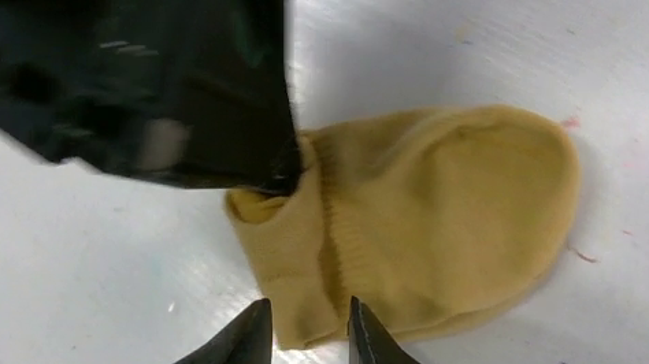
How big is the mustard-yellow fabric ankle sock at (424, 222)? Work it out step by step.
Actual size ≈ 10.2 cm
Edge pixels: (247, 256), (577, 193)
Size in the image = √((577 − 247)² + (256 − 193)²) = 336 px
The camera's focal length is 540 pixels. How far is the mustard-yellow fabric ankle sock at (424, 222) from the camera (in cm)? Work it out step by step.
Distance from the camera = focal length × actual size ÷ size in the image = 540 × 10.2 ÷ 336 = 16.4 cm
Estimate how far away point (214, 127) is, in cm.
12.4
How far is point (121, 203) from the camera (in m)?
0.213
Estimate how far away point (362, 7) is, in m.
0.193
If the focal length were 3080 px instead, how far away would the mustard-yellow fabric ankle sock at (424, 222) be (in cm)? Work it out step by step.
Distance from the camera = focal length × actual size ÷ size in the image = 3080 × 10.2 ÷ 336 = 93.5 cm
